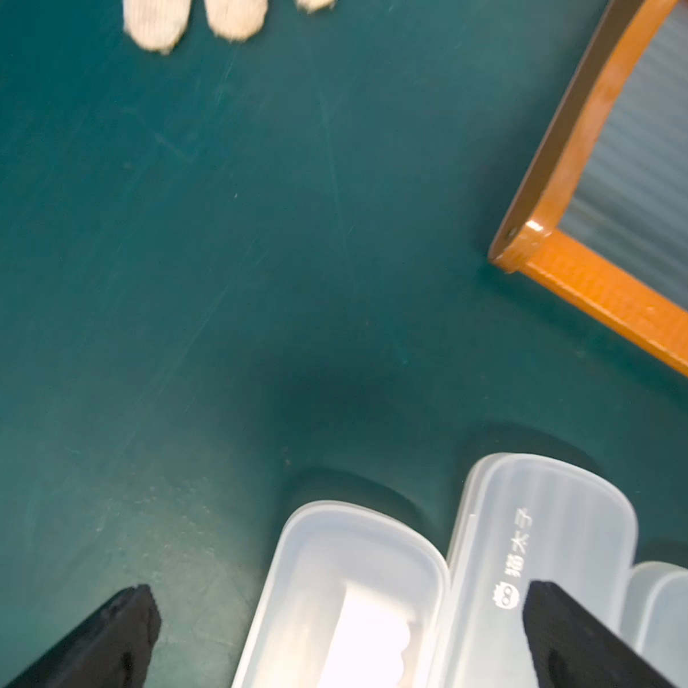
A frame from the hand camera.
Measured along the approach axis, the fingertips are short of the white glove by 6.7 in.
Relative to the end effector, the white glove falls on the left.
